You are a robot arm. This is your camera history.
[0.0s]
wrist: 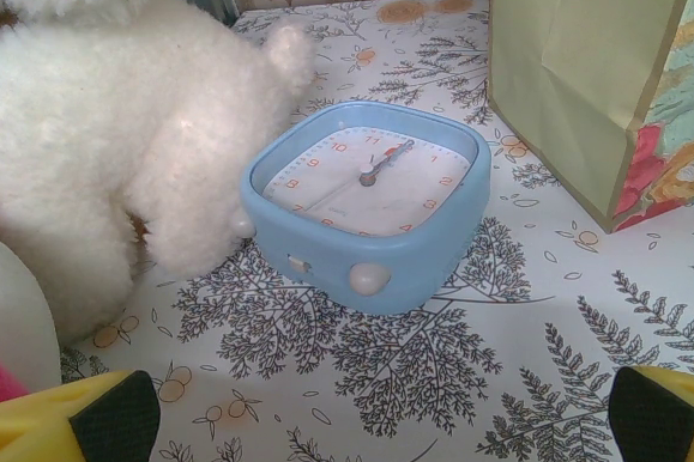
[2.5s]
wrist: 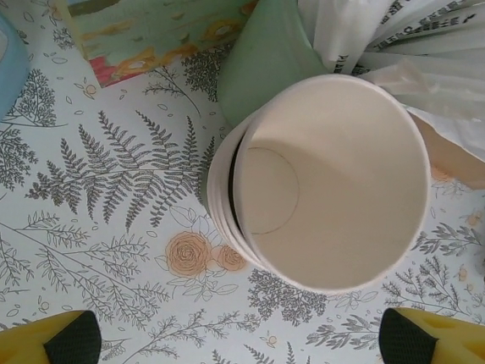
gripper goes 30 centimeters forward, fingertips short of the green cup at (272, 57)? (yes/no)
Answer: No.
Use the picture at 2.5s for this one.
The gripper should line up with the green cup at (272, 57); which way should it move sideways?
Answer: right
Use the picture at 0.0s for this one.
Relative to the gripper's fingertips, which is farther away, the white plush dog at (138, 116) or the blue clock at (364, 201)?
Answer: white plush dog
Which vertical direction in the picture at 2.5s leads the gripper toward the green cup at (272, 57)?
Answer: up
